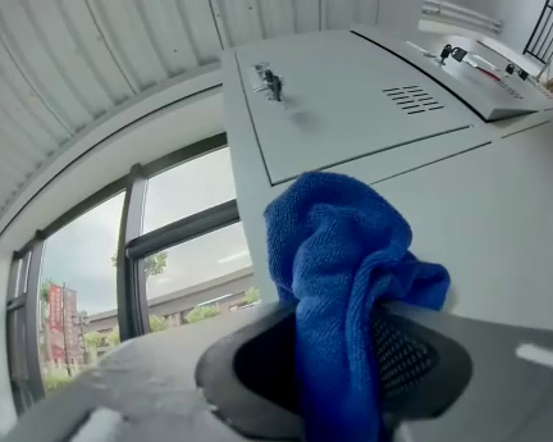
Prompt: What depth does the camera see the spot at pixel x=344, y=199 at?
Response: 86 millimeters

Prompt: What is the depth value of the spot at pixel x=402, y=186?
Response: 131 millimeters

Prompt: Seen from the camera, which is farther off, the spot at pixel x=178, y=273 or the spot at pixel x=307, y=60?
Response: The spot at pixel x=178, y=273

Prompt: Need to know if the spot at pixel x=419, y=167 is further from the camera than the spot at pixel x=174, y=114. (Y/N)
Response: N

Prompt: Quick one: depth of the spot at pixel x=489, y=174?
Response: 112 millimeters

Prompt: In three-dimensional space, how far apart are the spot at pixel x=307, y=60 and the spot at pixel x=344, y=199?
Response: 315 millimeters

